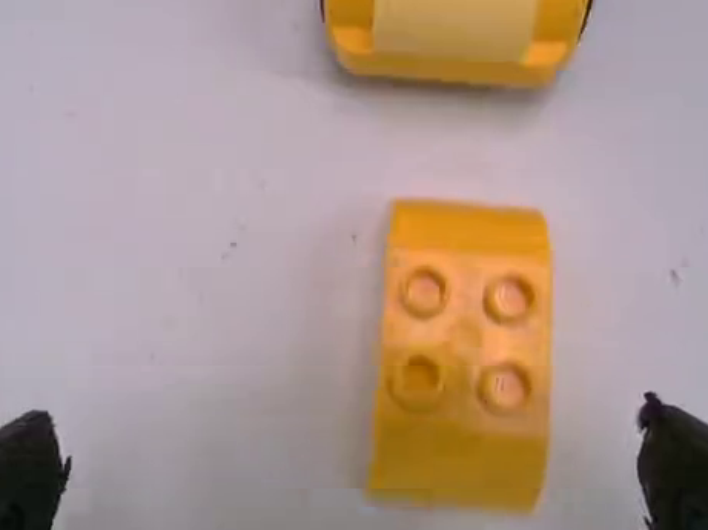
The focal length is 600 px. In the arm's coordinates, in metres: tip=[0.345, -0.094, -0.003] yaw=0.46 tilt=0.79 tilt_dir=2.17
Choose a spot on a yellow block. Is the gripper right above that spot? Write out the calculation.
Yellow block: at (466, 338)
Where the gripper would land: (363, 439)
Gap right in the image ≈ 0.019 m
Gap up in the image ≈ 0.018 m
Image right, in the arm's axes = (cos(yaw), sin(yaw)) = (cos(0.46), sin(0.46)) = (0.896, 0.444)
Image up, in the arm's axes = (-sin(yaw), cos(yaw)) = (-0.444, 0.896)
Move = gap right · image right + gap up · image up = 0.019 · (0.896, 0.444) + 0.018 · (-0.444, 0.896) = (0.009, 0.025) m
Goal = tip + move = (0.345, -0.094) + (0.009, 0.025) = (0.354, -0.069) m
Length of the move = √(0.009² + 0.025²) = 0.027 m
Lined up (within 0.02 m)? 0.027 ≥ 0.02, so no
